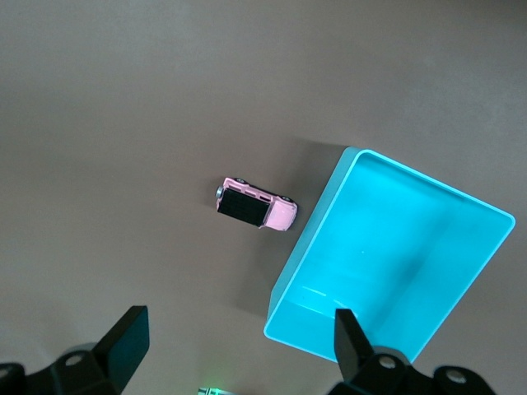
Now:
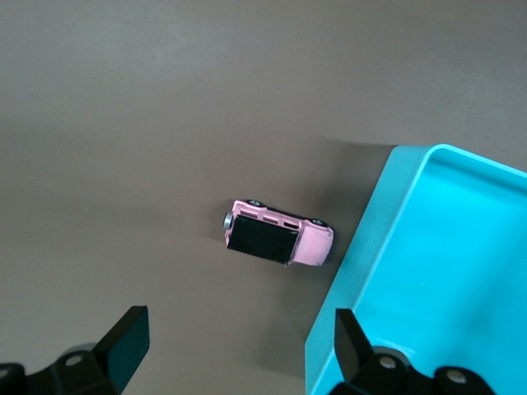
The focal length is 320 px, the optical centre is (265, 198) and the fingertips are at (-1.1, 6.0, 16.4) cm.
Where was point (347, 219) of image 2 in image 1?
[308, 198]
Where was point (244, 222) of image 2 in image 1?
[230, 193]
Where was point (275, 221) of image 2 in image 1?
[253, 195]
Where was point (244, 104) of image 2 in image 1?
[237, 106]
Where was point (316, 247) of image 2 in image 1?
[283, 216]
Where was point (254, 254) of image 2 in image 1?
[237, 218]
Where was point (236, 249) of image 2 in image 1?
[224, 213]
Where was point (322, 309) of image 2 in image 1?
[286, 265]
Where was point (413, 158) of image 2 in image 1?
[351, 157]
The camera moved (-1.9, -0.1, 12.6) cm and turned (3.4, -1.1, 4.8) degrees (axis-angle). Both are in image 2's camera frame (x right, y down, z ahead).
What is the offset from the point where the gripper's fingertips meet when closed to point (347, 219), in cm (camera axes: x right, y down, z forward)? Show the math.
Match in image 1: (308, 198)
Lens distortion: small
Without the rotation = (308, 198) rotated by (-3.4, 1.1, -4.8) degrees = (315, 213)
Disparity in x = 315 - 347 = -32 px
Pixels from centre = 315 - 265 = 50 px
Depth = (focal length × move right - pixels from centre × move ahead) / disparity = (320 × (-1.9) - 50 × 12.6) / (-32) = (-608 - 630) / (-32) = -1238 / (-32) = 38.7 cm
Right of the camera = (x - centre x) × depth / focal length = (347 - 265) × 38.7 / 320 = 9.9 cm
Down from the camera = (y - centre y) × depth / focal length = (219 - 198) × 38.7 / 320 = 2.5 cm
Offset = (right, down, depth) - fingertips = (9.9, 2.5, 38.7) - (-1.1, 6.0, 16.4) = (11.0, -3.5, 22.3) cm
Between the fingers? no
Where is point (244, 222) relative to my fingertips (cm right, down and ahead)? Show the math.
Match in image 1: (230, 193)
Lens distortion: small
Without the rotation = (230, 193) rotated by (-3.4, 1.1, -4.8) degrees = (237, 215)
Disparity in x = 237 - 244 = -7 px, too small to triangulate
Depth ≈ 33.6 cm
Right of the camera = (x - centre x) × depth / focal length = (244 - 265) × 33.6 / 320 = -2.2 cm
Down from the camera = (y - centre y) × depth / focal length = (222 - 198) × 33.6 / 320 = 2.5 cm
Offset = (right, down, depth) - fingertips = (-2.2, 2.5, 33.6) - (-1.1, 6.0, 16.4) = (-1.1, -3.5, 17.2) cm
Between the fingers? no
